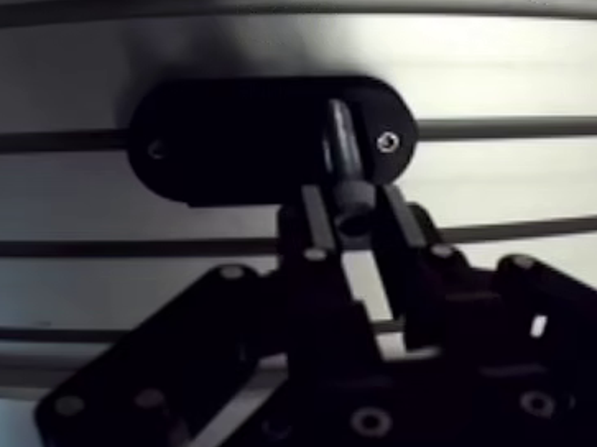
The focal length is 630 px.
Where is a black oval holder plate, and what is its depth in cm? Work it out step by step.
Pixel: (217, 143)
Edges: (125, 145), (418, 136)
Size in the image = sqrt((418 - 125)**2 + (145 - 136)**2) = 293 px
Physical size ~ 10.4 cm
Distance = focal length * physical size / size in the image = 630 * 10.4 / 293 = 22.4 cm
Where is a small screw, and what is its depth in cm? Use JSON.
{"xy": [390, 142], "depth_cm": 22.4}
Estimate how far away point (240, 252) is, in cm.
25.8
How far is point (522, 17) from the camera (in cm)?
21.2
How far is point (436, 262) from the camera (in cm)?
13.3
